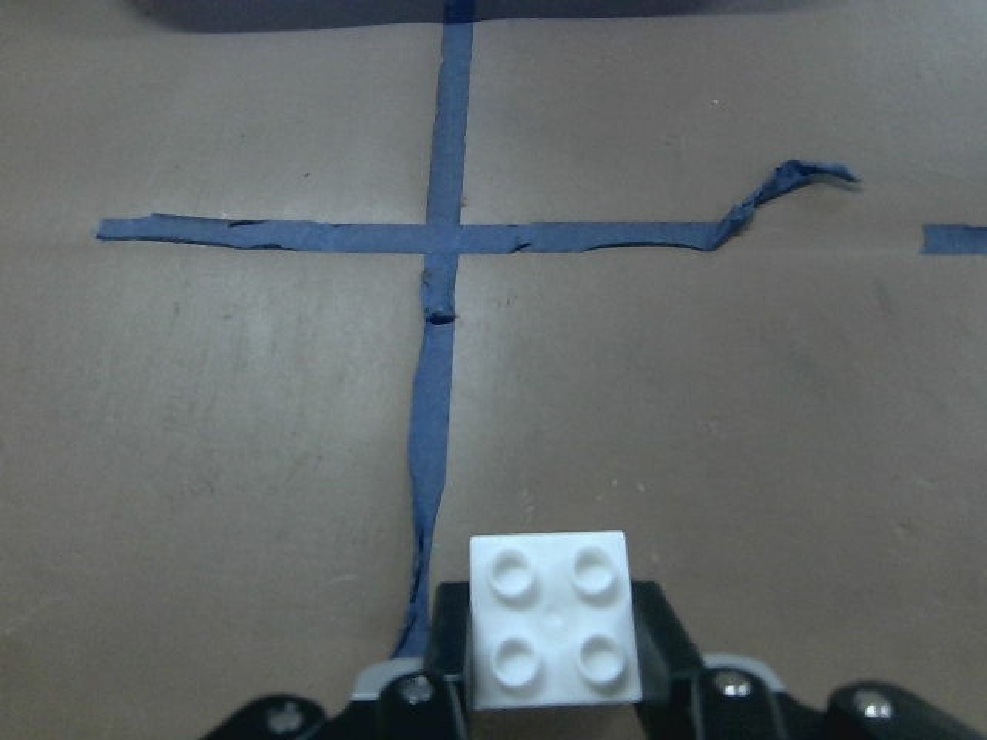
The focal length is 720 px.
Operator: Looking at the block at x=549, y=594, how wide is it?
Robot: 3.1cm
